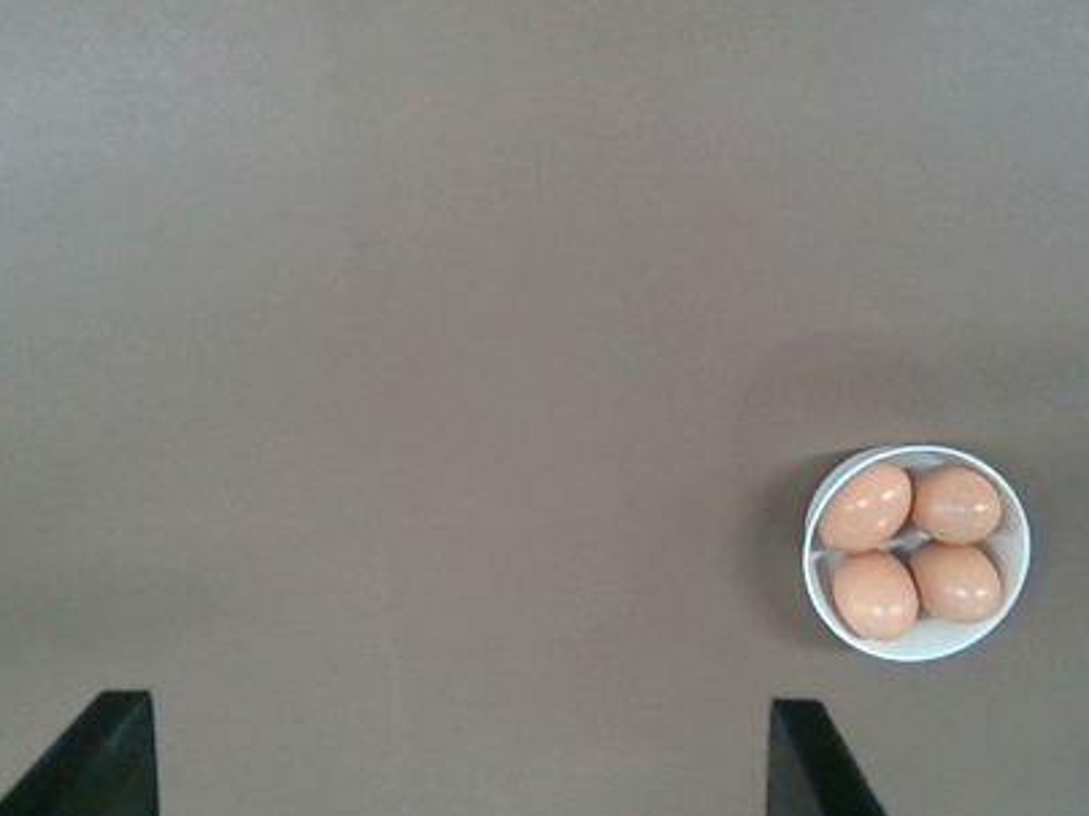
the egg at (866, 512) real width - 5.3 cm.
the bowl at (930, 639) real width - 11.6 cm.
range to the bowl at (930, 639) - 56.3 cm.
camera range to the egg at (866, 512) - 54.2 cm.
